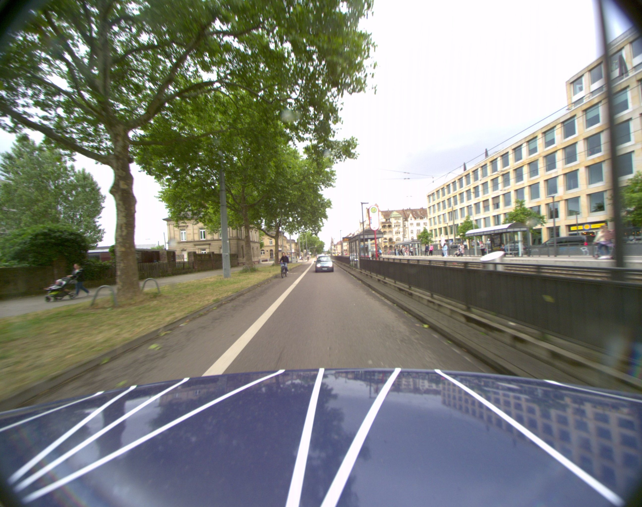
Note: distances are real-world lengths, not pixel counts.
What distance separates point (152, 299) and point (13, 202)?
27.9 metres

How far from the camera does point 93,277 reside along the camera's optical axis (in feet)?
49.4

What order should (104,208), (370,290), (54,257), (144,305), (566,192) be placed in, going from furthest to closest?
(566,192)
(104,208)
(54,257)
(370,290)
(144,305)

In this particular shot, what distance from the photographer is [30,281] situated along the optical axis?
11961 mm

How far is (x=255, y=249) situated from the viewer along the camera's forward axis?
52379 mm

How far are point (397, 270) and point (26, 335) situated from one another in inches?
395

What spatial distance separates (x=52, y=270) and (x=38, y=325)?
1077cm

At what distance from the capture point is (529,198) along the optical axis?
125ft

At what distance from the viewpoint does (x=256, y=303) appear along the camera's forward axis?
319 inches

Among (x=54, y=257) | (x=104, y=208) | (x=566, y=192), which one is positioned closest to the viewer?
(x=54, y=257)

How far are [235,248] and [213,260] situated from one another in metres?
10.1

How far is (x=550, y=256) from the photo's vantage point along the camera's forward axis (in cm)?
1755

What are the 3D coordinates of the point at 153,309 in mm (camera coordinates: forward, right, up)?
(7229, -5397, -1696)

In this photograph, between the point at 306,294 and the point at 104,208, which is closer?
the point at 306,294

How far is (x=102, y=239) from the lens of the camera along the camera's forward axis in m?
26.1

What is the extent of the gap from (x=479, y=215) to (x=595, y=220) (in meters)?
21.5

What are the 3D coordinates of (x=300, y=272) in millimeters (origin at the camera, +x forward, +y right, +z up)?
(21619, -2068, -1557)

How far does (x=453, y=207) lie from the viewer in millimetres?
51671

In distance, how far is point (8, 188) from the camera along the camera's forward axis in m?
21.5

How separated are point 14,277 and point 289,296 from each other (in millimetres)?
14331

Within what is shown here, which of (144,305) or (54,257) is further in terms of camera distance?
(54,257)

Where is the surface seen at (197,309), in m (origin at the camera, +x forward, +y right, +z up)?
(6.82, -3.79, -1.62)

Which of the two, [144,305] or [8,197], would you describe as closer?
[144,305]
